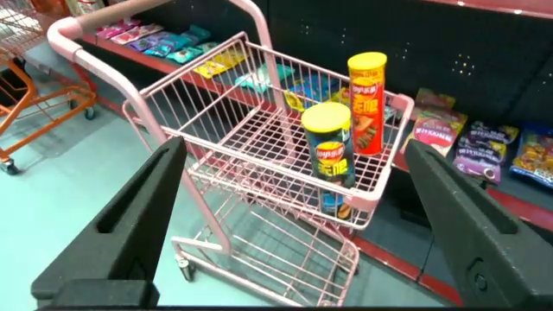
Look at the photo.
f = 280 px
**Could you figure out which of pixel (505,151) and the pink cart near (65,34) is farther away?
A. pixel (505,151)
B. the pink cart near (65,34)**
A

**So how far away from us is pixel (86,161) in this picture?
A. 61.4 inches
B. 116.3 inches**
A

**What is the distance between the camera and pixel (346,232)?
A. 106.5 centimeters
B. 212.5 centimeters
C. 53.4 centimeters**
A

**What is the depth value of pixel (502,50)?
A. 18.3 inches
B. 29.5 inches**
B

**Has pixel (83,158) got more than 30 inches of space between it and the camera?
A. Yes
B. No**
A

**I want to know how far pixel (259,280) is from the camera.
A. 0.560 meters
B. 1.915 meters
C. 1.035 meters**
C

